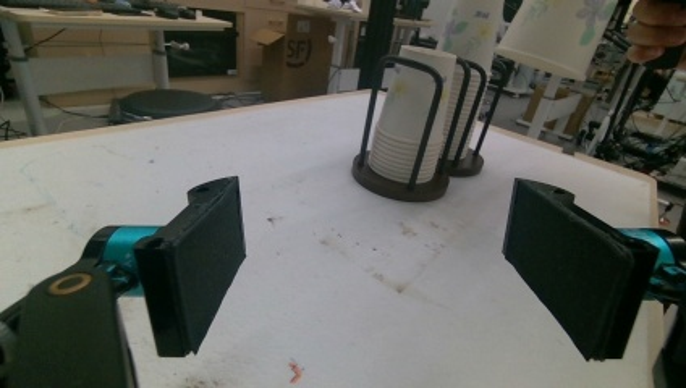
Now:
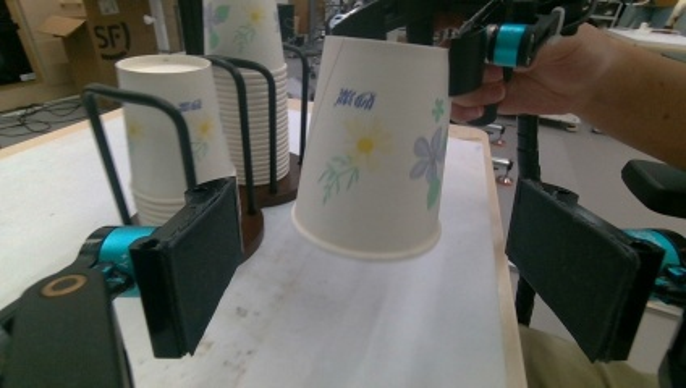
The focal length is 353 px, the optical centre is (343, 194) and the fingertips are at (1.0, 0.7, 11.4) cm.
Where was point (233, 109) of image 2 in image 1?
[454, 97]
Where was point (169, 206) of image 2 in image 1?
[407, 144]
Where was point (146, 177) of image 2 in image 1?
[395, 121]
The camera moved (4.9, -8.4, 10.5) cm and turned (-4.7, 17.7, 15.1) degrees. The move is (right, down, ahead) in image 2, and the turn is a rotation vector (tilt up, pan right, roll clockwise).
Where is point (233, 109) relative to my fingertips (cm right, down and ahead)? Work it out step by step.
In image 1: (454, 97)
Lens distortion: small
Without the rotation = (454, 97) rotated by (4.7, -17.7, -15.1) degrees = (312, 58)
Disparity in x = 312 - 233 = 79 px
Pixels from centre = 312 - 343 = -31 px
Depth = (focal length * move right - pixels from centre * move ahead) / disparity = (353 * 4.9 - (-31) * 10.5) / 79 = (1729.7 - (-325.5)) / 79 = 2055.2 / 79 = 26.0 cm
Right of the camera = (x - centre x) * depth / focal length = (233 - 343) * 26.0 / 353 = -8.1 cm
Down from the camera = (y - centre y) * depth / focal length = (109 - 194) * 26.0 / 353 = -6.3 cm
From the fingertips = (right, down, depth) - fingertips = (-8.1, -6.3, 26.0) - (1.0, 0.7, 11.4) = (-9.1, -7.0, 14.6) cm
If I closed now, would that point be between the fingertips? no
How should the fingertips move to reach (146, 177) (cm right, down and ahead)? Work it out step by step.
In image 1: (395, 121)
Lens distortion: small
Without the rotation = (395, 121) rotated by (4.7, -17.7, -15.1) degrees = (261, 93)
Disparity in x = 261 - 146 = 115 px
Pixels from centre = 261 - 343 = -82 px
Depth = (focal length * move right - pixels from centre * move ahead) / disparity = (353 * 4.9 - (-82) * 10.5) / 115 = (1729.7 - (-861)) / 115 = 2590.7 / 115 = 22.5 cm
Right of the camera = (x - centre x) * depth / focal length = (146 - 343) * 22.5 / 353 = -12.6 cm
Down from the camera = (y - centre y) * depth / focal length = (177 - 194) * 22.5 / 353 = -1.1 cm
From the fingertips = (right, down, depth) - fingertips = (-12.6, -1.1, 22.5) - (1.0, 0.7, 11.4) = (-13.6, -1.8, 11.1) cm
If I closed now, would that point be between the fingertips? no
